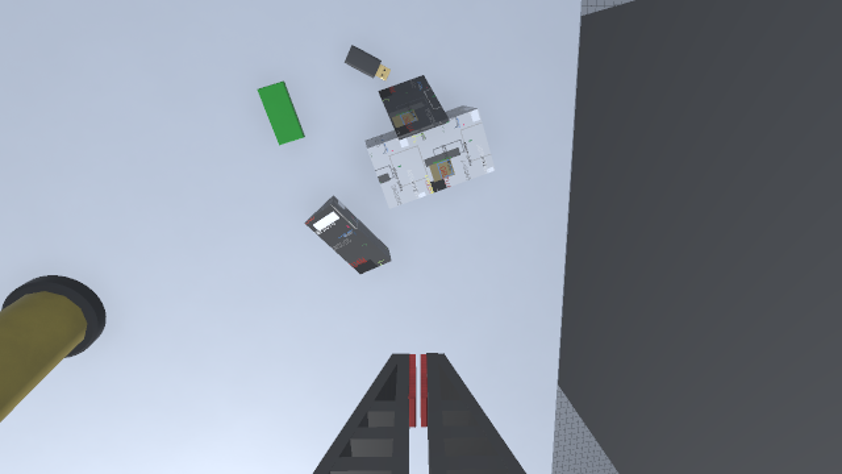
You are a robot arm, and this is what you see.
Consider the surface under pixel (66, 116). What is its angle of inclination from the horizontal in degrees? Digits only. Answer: 0
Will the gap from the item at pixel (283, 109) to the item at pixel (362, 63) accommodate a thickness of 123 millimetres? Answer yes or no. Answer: No
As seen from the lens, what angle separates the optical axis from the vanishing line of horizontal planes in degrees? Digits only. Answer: 70
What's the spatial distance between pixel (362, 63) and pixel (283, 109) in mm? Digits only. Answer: 90
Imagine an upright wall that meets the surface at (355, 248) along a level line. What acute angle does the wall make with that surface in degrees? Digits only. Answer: 49
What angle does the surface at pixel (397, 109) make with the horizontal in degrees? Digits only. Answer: 59
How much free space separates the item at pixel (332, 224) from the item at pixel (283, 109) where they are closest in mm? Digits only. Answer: 68
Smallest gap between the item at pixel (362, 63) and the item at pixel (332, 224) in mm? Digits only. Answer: 128
